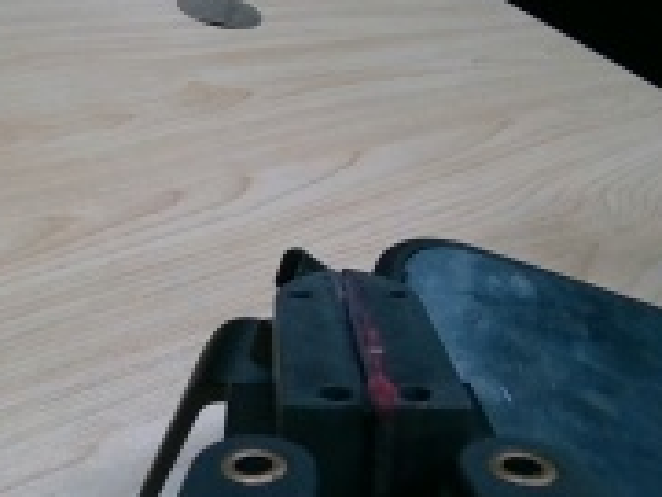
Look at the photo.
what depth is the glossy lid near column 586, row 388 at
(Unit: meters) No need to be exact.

0.13

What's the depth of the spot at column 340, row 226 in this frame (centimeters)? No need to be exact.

32

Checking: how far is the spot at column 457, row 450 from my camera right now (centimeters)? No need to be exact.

8

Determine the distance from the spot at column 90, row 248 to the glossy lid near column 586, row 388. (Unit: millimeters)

187

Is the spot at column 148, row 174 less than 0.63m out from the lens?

yes

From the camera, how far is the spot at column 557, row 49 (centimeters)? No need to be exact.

56

